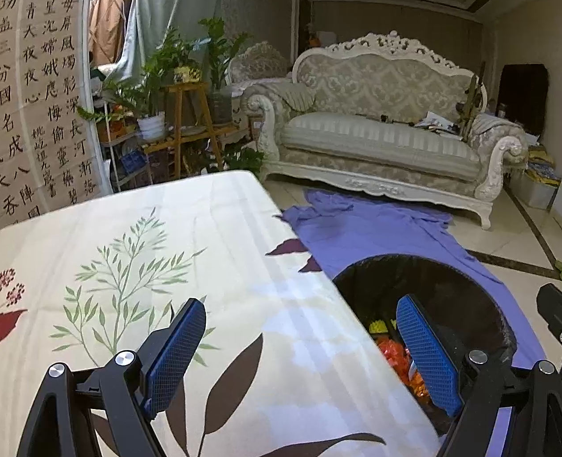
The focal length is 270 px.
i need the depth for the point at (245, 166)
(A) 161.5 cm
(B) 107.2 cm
(A) 161.5 cm
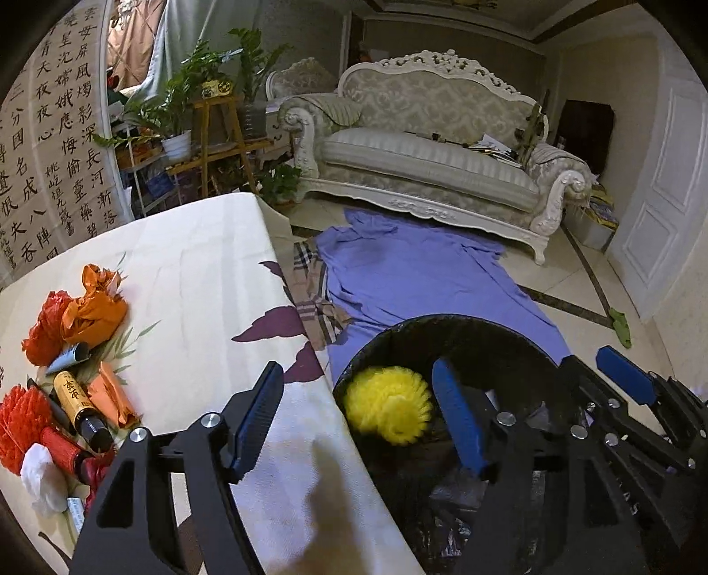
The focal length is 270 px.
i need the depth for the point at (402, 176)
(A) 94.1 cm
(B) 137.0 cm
(B) 137.0 cm
